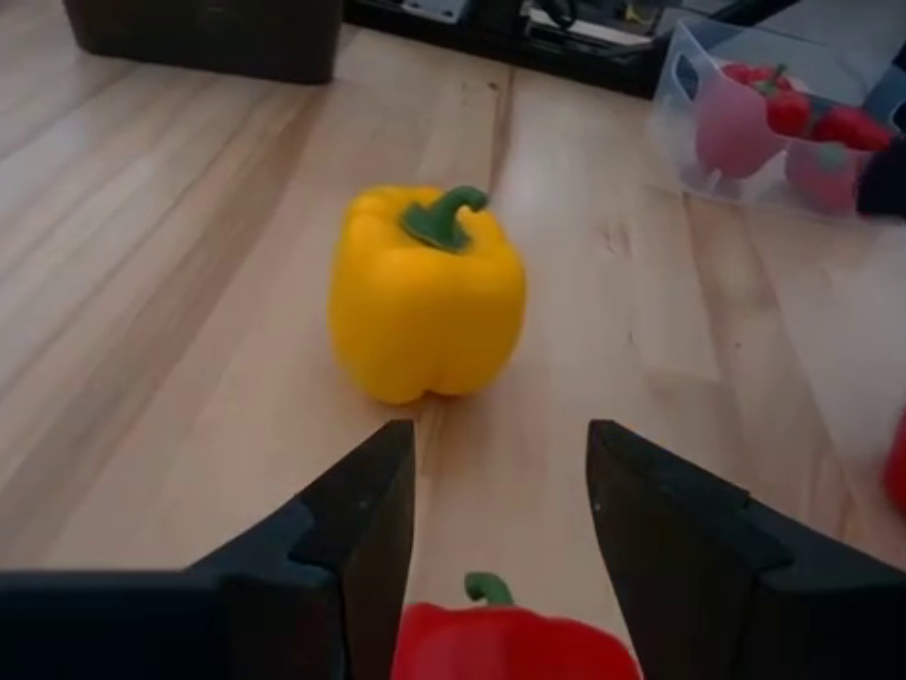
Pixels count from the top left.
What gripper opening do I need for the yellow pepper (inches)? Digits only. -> 2.7
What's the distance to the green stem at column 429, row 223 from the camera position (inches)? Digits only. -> 8.6
